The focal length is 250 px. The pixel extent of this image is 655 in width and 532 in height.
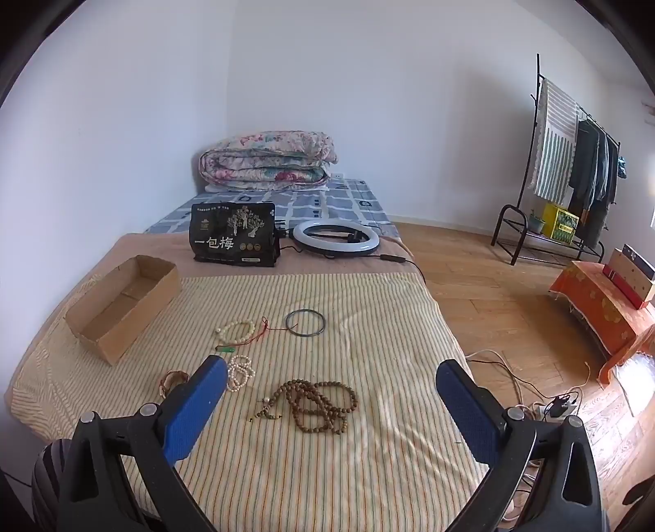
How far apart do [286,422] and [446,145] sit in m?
1.96

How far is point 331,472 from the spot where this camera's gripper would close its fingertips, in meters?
0.21

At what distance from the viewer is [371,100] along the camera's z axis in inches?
53.72

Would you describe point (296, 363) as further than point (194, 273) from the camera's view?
No

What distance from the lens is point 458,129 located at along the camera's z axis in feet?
4.70

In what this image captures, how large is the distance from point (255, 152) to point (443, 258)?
48.96 inches

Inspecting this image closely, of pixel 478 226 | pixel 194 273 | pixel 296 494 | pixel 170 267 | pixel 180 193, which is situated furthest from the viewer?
pixel 478 226

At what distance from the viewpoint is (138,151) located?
0.67 m

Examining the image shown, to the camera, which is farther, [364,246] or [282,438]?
[364,246]

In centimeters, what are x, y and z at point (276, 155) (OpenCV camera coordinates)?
(-27.2, -66.3, 116.0)

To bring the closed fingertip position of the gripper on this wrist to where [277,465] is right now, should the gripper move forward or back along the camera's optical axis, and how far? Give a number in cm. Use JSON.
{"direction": "forward", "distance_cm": 10.7}

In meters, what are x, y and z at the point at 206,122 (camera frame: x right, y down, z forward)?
(-0.737, -0.972, 1.157)

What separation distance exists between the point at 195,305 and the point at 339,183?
1.30 meters

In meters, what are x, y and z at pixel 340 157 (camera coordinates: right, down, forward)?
(0.081, -0.885, 1.604)

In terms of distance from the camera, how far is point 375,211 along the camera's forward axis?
1.07m

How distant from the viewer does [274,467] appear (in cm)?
23.4

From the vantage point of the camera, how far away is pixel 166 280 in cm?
43.2

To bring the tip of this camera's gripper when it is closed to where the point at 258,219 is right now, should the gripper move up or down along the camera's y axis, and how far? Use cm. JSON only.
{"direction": "up", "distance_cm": 18.8}

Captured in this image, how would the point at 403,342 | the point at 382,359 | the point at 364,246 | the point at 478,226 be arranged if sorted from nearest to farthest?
the point at 382,359, the point at 403,342, the point at 364,246, the point at 478,226

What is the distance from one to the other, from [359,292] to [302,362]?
211 millimetres

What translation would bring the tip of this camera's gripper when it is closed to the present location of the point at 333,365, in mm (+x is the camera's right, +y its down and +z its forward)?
(5, 88, 243)

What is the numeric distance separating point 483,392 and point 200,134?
5.245ft

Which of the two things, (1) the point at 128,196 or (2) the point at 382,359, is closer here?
(2) the point at 382,359

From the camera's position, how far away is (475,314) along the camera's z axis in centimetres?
100.2

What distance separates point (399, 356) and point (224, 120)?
181.3 centimetres

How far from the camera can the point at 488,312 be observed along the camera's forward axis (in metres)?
1.02

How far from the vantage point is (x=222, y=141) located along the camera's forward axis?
109.9 centimetres
